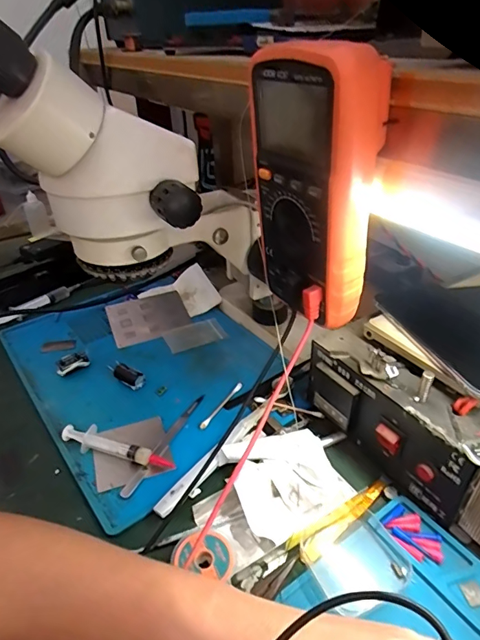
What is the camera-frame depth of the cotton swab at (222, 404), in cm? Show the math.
Edge pixels: (242, 383), (199, 429)
Actual size parallel to the image plane ≈ 6.4 cm
Apparent size = √((242 − 199)² + (429 − 383)²) = 63 px
Focal length ≈ 430 px
Depth = focal length × actual size / apparent size = 430 × 6.4 / 63 = 43.7 cm
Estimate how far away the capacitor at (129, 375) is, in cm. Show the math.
Edge pixels: (109, 366), (141, 387)
Actual size parallel to the image plane ≈ 4.3 cm
Apparent size = √((141 − 109)² + (387 − 366)²) = 38 px
Depth = focal length × actual size / apparent size = 430 × 4.3 / 38 = 48.7 cm
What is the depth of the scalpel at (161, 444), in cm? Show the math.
Edge pixels: (202, 395), (122, 498)
Actual size parallel to the image plane ≈ 12.2 cm
Apparent size = √((202 − 122)² + (498 − 395)²) = 130 px
Depth = focal length × actual size / apparent size = 430 × 12.2 / 130 = 40.4 cm
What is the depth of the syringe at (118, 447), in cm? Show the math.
Edge pixels: (61, 431), (175, 466)
Actual size parallel to the image plane ≈ 10.8 cm
Apparent size = √((175 − 61)² + (466 − 431)²) = 119 px
Depth = focal length × actual size / apparent size = 430 × 10.8 / 119 = 39.0 cm
